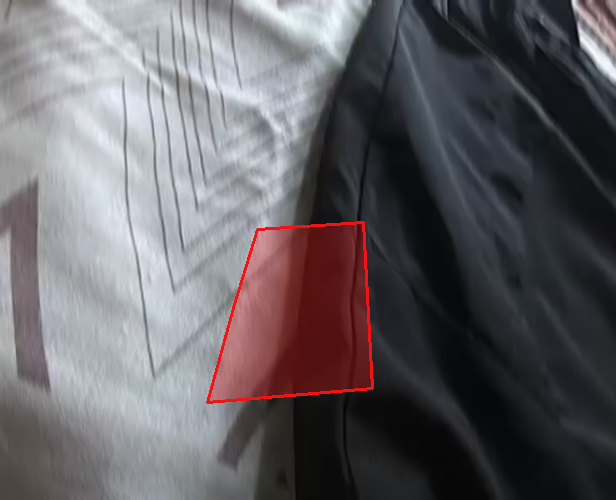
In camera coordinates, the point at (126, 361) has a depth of 10.8 cm.
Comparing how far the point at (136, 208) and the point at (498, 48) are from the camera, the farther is the point at (498, 48).
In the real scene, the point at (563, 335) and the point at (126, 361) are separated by 19.3 cm, point to point.
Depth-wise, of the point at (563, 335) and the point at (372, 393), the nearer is the point at (372, 393).
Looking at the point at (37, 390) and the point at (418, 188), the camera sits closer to the point at (37, 390).
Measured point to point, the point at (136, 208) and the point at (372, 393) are 7.6 cm apart.
